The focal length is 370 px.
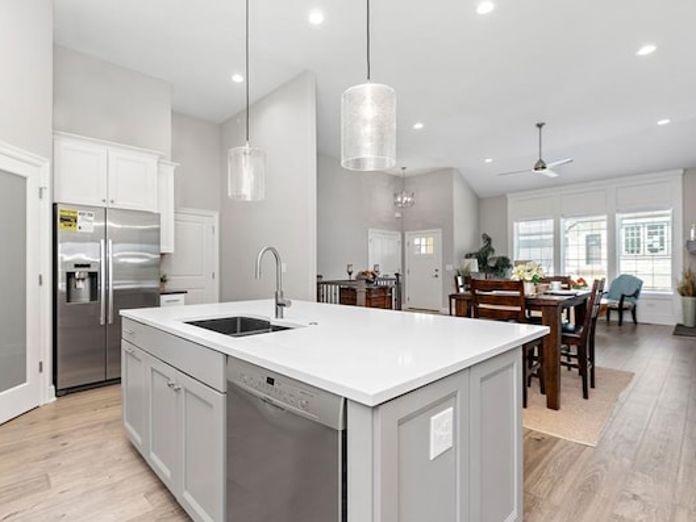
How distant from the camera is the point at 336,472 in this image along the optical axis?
910 mm

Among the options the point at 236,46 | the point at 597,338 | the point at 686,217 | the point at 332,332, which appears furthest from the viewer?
the point at 686,217

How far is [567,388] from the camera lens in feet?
11.5

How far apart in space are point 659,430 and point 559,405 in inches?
22.9

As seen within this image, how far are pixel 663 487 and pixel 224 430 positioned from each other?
2.23 metres

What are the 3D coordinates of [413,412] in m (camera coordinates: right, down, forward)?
(0.17, 0.40, 0.96)

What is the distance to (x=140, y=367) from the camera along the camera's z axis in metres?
1.92

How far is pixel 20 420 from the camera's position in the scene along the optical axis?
100 inches

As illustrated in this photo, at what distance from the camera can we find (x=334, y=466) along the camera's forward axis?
0.91 m

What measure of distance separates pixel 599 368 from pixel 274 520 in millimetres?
4286

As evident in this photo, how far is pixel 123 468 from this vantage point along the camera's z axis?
1.96 meters

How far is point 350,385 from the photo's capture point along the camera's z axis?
0.87 meters

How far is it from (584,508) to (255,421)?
167 cm

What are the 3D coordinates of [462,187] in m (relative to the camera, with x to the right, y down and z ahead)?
(2.64, -1.71, 8.82)

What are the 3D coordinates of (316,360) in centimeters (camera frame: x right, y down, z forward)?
(-10, 30, 109)

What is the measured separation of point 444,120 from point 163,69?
400 centimetres

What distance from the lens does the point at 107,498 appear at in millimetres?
1703

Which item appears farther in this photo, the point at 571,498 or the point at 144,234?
the point at 144,234

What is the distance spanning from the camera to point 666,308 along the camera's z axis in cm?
737

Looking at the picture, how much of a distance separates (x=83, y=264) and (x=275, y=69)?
2.93 meters

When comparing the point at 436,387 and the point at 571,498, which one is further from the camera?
the point at 571,498

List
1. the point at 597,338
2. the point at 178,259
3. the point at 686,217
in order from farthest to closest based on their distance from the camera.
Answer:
the point at 686,217 > the point at 597,338 > the point at 178,259

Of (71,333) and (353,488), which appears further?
(71,333)
